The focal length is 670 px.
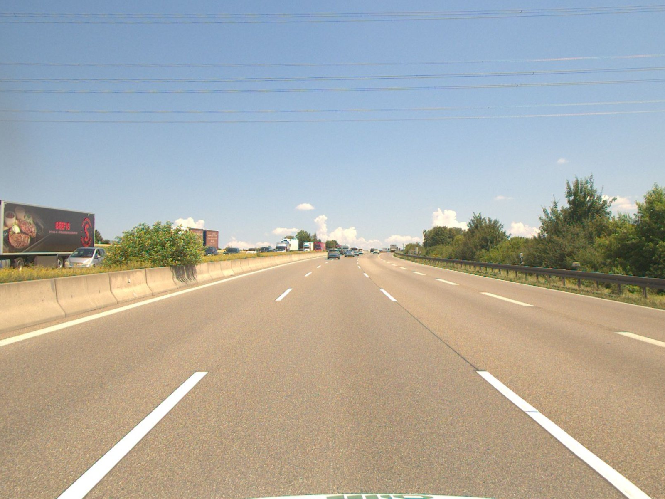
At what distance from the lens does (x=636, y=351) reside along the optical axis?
1045 centimetres

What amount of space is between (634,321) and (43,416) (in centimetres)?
1302

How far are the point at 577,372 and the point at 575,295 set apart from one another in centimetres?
1620

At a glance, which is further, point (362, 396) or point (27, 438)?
point (362, 396)

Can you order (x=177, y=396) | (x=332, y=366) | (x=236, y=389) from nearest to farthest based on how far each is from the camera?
(x=177, y=396)
(x=236, y=389)
(x=332, y=366)

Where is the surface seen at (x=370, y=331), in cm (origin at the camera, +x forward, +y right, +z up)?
(1267, 71, -148)

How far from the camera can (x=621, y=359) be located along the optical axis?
9.66 meters

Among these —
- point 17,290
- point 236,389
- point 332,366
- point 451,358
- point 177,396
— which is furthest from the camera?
point 17,290

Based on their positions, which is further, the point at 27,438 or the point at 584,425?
the point at 584,425

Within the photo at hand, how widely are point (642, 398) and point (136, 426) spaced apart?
17.0ft

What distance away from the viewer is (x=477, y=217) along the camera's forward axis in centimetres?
7305

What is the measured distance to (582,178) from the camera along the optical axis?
4153cm

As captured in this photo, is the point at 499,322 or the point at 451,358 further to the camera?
the point at 499,322

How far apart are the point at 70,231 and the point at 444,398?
43.8 metres

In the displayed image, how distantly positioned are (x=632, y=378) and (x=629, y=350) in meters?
2.59

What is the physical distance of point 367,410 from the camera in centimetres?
649

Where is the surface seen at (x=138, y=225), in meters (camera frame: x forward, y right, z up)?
(25.59, -7.37, 0.87)

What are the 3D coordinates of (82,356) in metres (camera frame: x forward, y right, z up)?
(9.48, -3.50, -1.43)

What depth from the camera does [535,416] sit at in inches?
247

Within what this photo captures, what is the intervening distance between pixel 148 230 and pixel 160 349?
52.2 ft

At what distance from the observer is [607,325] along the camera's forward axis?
46.2ft

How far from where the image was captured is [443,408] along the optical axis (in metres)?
6.69

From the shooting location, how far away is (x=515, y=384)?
770 cm
